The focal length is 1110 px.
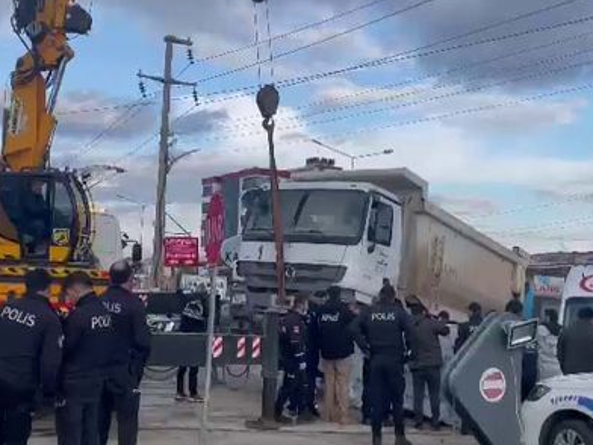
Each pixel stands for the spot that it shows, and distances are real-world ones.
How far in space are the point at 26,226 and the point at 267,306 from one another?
473 centimetres

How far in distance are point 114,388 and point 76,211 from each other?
6.50 m

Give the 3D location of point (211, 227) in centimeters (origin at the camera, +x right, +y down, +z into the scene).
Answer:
(-93, 6, 1202)

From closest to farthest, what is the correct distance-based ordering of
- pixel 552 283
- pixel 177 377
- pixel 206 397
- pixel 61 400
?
pixel 61 400 < pixel 206 397 < pixel 177 377 < pixel 552 283

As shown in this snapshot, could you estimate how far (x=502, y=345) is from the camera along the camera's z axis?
453 inches

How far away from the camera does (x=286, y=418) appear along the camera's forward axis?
47.8 feet

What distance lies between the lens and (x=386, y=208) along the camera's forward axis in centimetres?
1934

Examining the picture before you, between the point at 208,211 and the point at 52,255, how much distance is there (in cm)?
397

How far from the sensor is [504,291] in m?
25.2

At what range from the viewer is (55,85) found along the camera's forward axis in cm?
1647

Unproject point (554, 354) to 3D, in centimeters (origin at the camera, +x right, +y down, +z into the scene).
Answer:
(347, 178, 1500)

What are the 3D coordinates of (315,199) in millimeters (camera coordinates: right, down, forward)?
(325, -404, 19066)

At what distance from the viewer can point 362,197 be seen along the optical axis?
18.7 m

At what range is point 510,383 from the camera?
11571 millimetres

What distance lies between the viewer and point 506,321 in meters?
11.6

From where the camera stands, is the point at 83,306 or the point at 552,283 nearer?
the point at 83,306

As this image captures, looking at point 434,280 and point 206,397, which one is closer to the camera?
point 206,397

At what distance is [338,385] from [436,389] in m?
1.27

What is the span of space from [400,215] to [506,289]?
6289 mm

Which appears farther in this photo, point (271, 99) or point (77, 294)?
point (271, 99)

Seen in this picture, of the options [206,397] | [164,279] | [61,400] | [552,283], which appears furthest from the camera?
[164,279]

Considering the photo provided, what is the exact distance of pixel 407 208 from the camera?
20.4 metres

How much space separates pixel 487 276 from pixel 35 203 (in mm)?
11944
